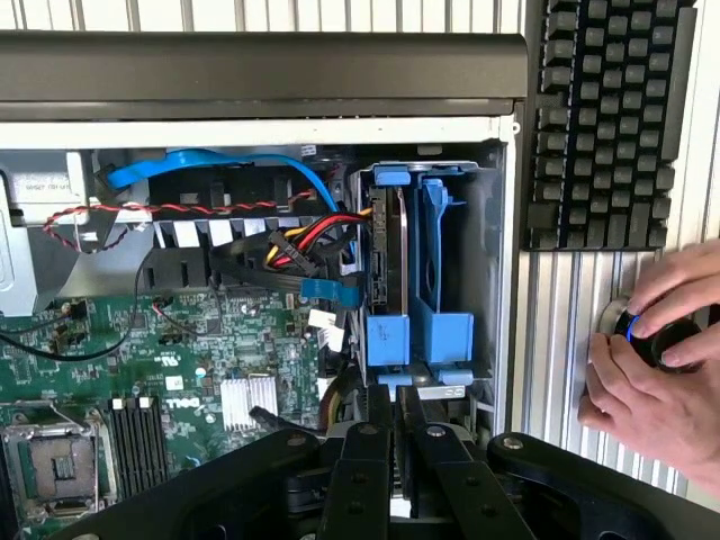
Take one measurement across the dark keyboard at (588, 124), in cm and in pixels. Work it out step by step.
Real span ≈ 12.0 cm
Opposite edges: (535, 124), (680, 125)
Span in the image = √((680 - 535)² + (125 - 124)²) = 145 px
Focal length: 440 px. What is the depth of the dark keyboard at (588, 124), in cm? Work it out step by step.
Distance = focal length · real span / span in the image = 440 · 12.0 / 145 = 36.4 cm
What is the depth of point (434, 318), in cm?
22.8
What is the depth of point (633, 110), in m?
0.35
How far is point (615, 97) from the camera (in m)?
0.34
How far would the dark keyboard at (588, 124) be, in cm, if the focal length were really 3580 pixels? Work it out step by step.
Distance = focal length · real span / span in the image = 3580 · 12.0 / 145 = 296.3 cm
